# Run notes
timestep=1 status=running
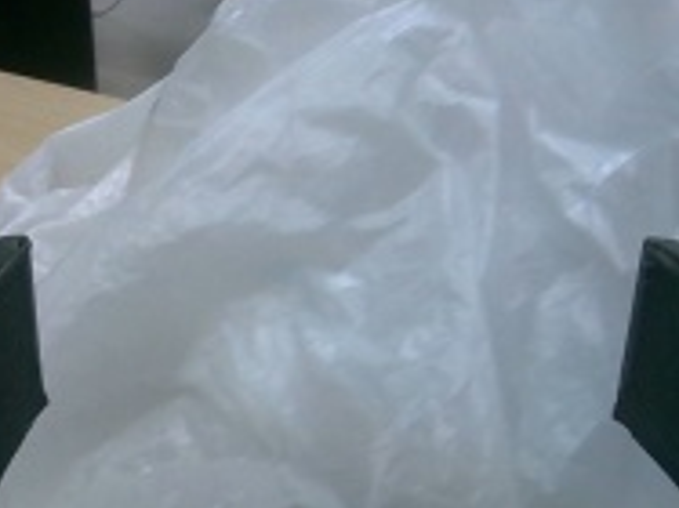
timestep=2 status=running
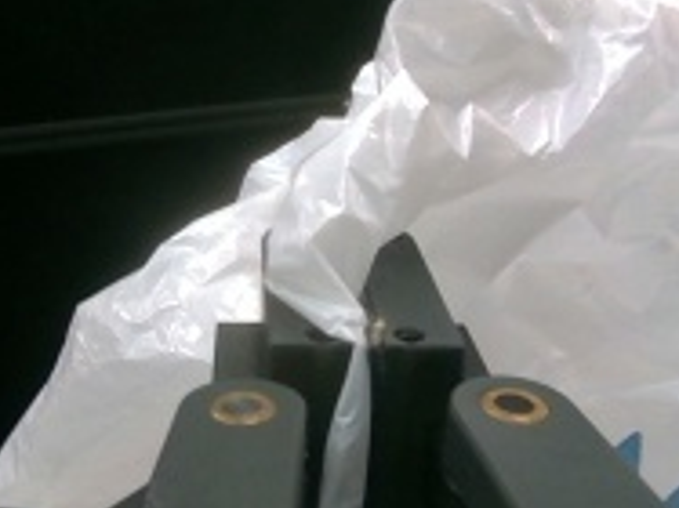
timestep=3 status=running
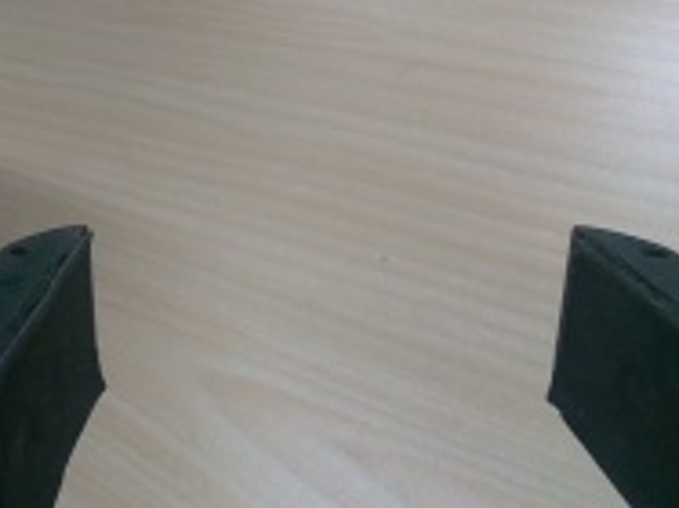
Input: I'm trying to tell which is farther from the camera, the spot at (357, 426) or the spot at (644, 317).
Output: The spot at (357, 426).
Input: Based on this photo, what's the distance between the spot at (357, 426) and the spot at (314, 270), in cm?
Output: 6 cm.
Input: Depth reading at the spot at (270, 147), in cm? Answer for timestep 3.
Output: 31 cm.
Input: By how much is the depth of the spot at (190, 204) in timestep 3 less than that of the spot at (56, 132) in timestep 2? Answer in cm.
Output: 79 cm.
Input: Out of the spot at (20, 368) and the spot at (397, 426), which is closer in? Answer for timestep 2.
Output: The spot at (397, 426).
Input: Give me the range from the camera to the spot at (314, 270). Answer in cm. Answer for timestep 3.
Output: 27 cm.
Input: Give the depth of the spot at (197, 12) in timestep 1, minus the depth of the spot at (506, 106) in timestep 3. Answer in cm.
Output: 224 cm.
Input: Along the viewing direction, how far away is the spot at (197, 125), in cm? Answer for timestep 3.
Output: 33 cm.
